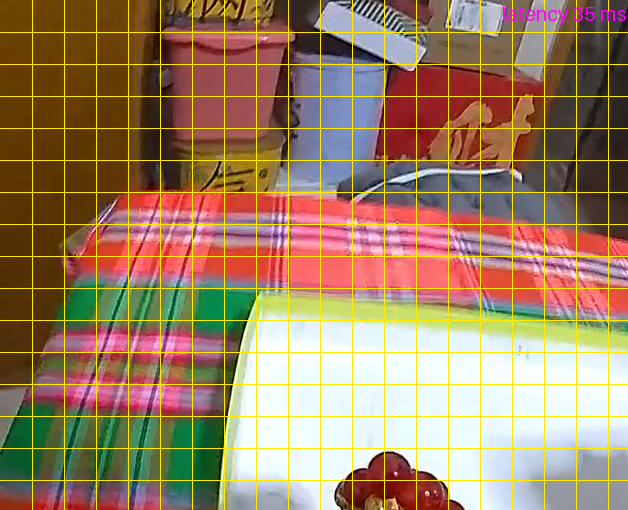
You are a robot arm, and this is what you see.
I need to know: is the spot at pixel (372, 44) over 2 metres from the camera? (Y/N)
N

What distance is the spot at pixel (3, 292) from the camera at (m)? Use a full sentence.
The spot at pixel (3, 292) sits 0.771 metres from the camera.

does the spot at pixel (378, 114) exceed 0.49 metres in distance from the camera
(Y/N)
Y

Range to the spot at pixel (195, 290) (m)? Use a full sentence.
Measured from the camera, the spot at pixel (195, 290) is 0.350 metres away.

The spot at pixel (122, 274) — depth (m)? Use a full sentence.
From the lens, the spot at pixel (122, 274) is about 0.360 metres away.

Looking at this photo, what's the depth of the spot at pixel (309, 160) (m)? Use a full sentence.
The spot at pixel (309, 160) appears at a camera distance of 1.107 metres.

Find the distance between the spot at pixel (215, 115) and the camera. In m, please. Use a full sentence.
The distance from the camera to the spot at pixel (215, 115) is 0.956 metres.

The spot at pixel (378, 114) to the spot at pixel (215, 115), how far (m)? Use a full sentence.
The real-world distance between the spot at pixel (378, 114) and the spot at pixel (215, 115) is approximately 0.331 metres.

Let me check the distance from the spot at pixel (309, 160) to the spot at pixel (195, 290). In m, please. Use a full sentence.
The direct distance between the spot at pixel (309, 160) and the spot at pixel (195, 290) works out to 0.788 metres.

